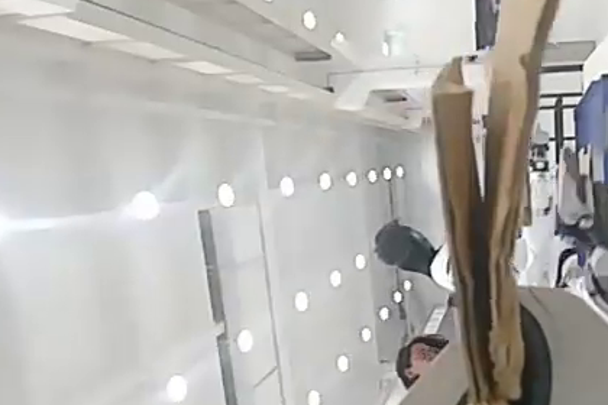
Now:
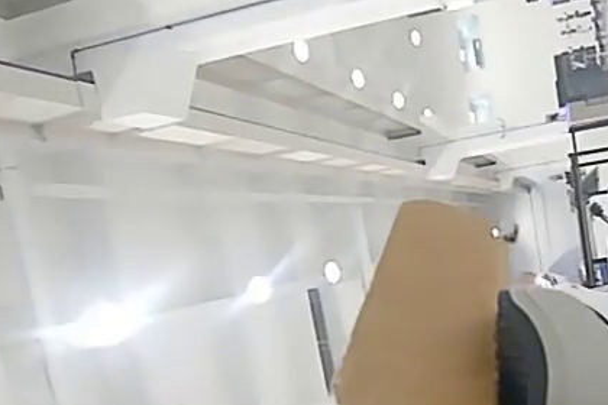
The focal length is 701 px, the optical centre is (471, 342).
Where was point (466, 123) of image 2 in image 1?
[379, 54]
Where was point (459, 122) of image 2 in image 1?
[371, 51]
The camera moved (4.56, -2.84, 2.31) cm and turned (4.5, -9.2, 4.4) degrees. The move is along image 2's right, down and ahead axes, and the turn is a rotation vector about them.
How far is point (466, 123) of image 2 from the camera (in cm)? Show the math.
Same point in image 1: (379, 54)
Lens distortion: small
Corrected for the turn = (379, 54) rotated by (-4.5, 9.2, -4.4) degrees = (474, 122)
Shift in x = 474 − 466 = 8 px, too small to triangulate
Depth ≈ 768.8 cm
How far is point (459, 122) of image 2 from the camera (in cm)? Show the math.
Same point in image 1: (371, 51)
Lens distortion: small
Corrected for the turn = (371, 51) rotated by (-4.5, 9.2, -4.4) degrees = (466, 121)
Shift in x = 466 − 459 = 7 px, too small to triangulate
Depth ≈ 772.9 cm
